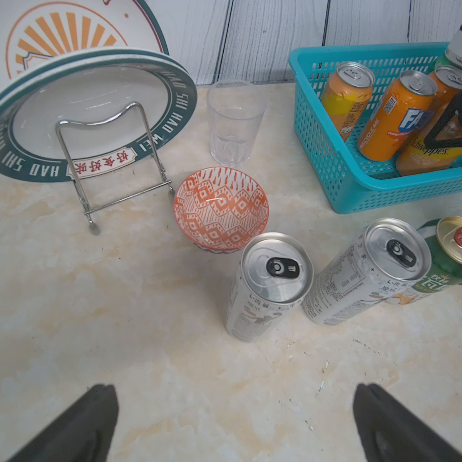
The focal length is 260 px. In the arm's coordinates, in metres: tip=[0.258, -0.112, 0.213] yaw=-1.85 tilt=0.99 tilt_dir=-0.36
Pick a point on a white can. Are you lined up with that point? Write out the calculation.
White can: pixel (387, 260)
Spot straight below the gripper: (205, 397)
Error right in the image ≈ 0.131 m
Error up in the image ≈ 0.085 m
Image right, in the arm's axes = (cos(yaw), sin(yaw)) = (cos(-1.85), sin(-1.85)) = (-0.276, -0.961)
Image up, in the arm's axes = (-sin(yaw), cos(yaw)) = (0.961, -0.276)
Move = error right × image right + error up × image up = 0.131 × (-0.276, -0.961) + 0.085 × (0.961, -0.276) = (0.046, -0.149) m
New position = tip + move = (0.258, -0.112) + (0.046, -0.149) = (0.304, -0.261) m
Distance to move = √(0.046² + (-0.149)²) = 0.156 m
Lined up (within 0.02 m)? 0.156 ≥ 0.02, so no
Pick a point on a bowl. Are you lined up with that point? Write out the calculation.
Bowl: pixel (220, 206)
Spot straight below the gripper: (205, 397)
Error right in the image ≈ 0.012 m
Error up in the image ≈ 0.216 m
Image right, in the arm's axes = (cos(yaw), sin(yaw)) = (cos(-1.85), sin(-1.85)) = (-0.276, -0.961)
Image up, in the arm's axes = (-sin(yaw), cos(yaw)) = (0.961, -0.276)
Move = error right × image right + error up × image up = 0.012 × (-0.276, -0.961) + 0.216 × (0.961, -0.276) = (0.204, -0.071) m
New position = tip + move = (0.258, -0.112) + (0.204, -0.071) = (0.462, -0.183) m
Distance to move = √(0.204² + (-0.071)²) = 0.216 m
Lined up (within 0.02 m)? 0.216 ≥ 0.02, so no
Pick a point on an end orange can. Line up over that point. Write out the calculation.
End orange can: pixel (405, 103)
Spot straight below the gripper: (205, 397)
Error right in the image ≈ 0.254 m
Error up in the image ≈ 0.329 m
Image right, in the arm's axes = (cos(yaw), sin(yaw)) = (cos(-1.85), sin(-1.85)) = (-0.276, -0.961)
Image up, in the arm's axes = (-sin(yaw), cos(yaw)) = (0.961, -0.276)
Move = error right × image right + error up × image up = 0.254 × (-0.276, -0.961) + 0.329 × (0.961, -0.276) = (0.246, -0.335) m
New position = tip + move = (0.258, -0.112) + (0.246, -0.335) = (0.504, -0.447) m
Distance to move = √(0.246² + (-0.335)²) = 0.416 m
Lined up before the move (within 0.02 m)? 0.416 ≥ 0.02, so no
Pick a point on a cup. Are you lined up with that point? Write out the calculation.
Cup: pixel (235, 126)
Spot straight below the gripper: (205, 397)
Error right in the image ≈ 0.025 m
Error up in the image ≈ 0.290 m
Image right, in the arm's axes = (cos(yaw), sin(yaw)) = (cos(-1.85), sin(-1.85)) = (-0.276, -0.961)
Image up, in the arm's axes = (-sin(yaw), cos(yaw)) = (0.961, -0.276)
Move = error right × image right + error up × image up = 0.025 × (-0.276, -0.961) + 0.290 × (0.961, -0.276) = (0.272, -0.104) m
New position = tip + move = (0.258, -0.112) + (0.272, -0.104) = (0.530, -0.216) m
Distance to move = √(0.272² + (-0.104)²) = 0.291 m
Lined up (within 0.02 m)? 0.291 ≥ 0.02, so no
